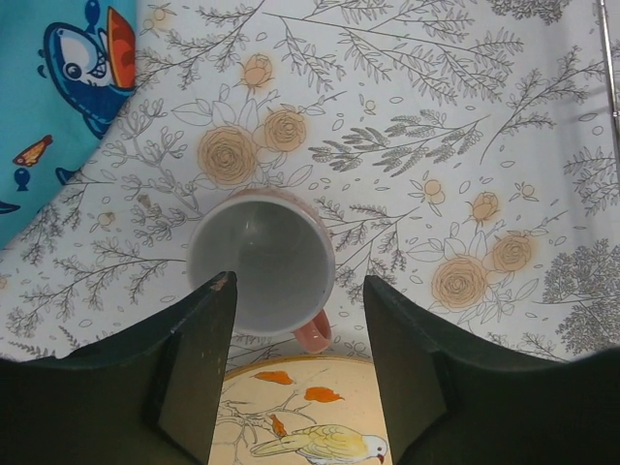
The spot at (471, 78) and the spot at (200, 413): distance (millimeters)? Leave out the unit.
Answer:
238
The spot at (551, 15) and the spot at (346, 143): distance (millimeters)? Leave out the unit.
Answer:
143
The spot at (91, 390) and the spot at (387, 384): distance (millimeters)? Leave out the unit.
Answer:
82
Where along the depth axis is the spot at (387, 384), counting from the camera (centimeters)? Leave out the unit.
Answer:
10.9
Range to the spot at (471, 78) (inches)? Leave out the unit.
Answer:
9.3
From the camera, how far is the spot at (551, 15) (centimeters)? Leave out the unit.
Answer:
22.6
